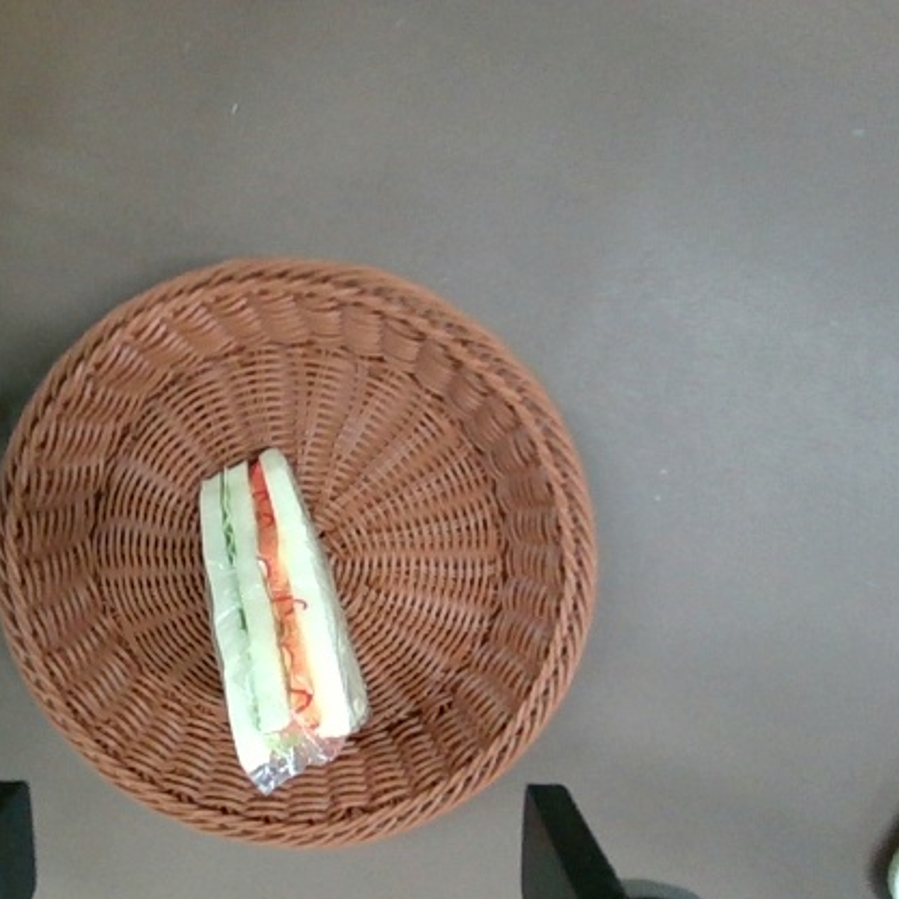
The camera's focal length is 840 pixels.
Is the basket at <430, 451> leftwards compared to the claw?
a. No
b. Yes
a
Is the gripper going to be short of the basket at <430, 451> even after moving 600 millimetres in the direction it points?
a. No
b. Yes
a
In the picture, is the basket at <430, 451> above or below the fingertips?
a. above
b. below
a
